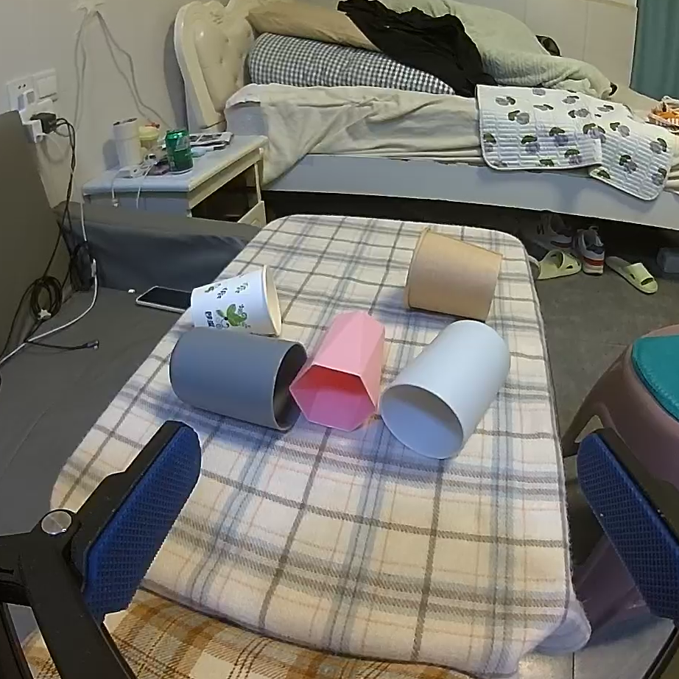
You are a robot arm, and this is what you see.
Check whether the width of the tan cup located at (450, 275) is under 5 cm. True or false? False
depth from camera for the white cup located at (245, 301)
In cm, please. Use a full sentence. The white cup located at (245, 301) has a depth from the camera of 42 cm.
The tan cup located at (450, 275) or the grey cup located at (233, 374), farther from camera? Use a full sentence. Measured from the camera, the farther of the tan cup located at (450, 275) and the grey cup located at (233, 374) is the tan cup.
